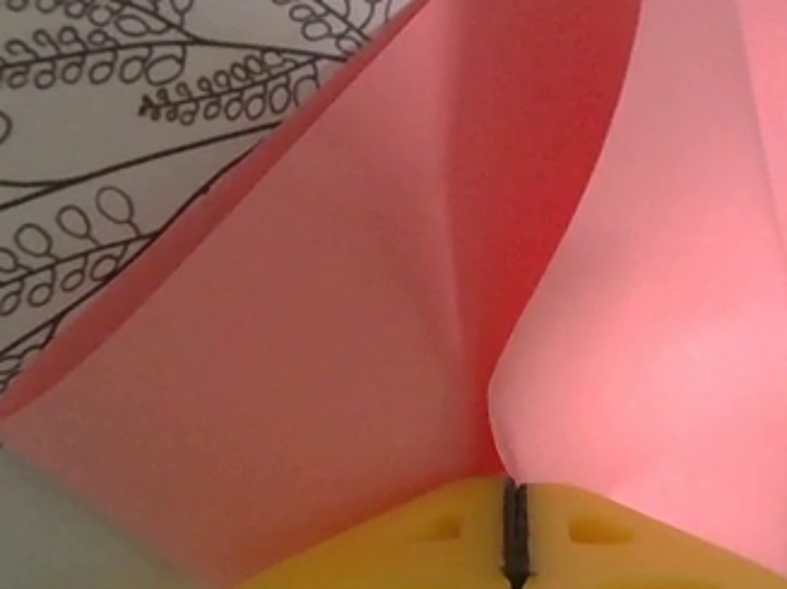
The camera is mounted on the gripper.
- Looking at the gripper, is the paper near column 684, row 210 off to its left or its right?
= right
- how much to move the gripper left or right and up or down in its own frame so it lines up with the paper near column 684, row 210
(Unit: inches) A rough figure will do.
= right: 1; up: 1
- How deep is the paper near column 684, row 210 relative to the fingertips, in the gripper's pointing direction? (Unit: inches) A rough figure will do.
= 1
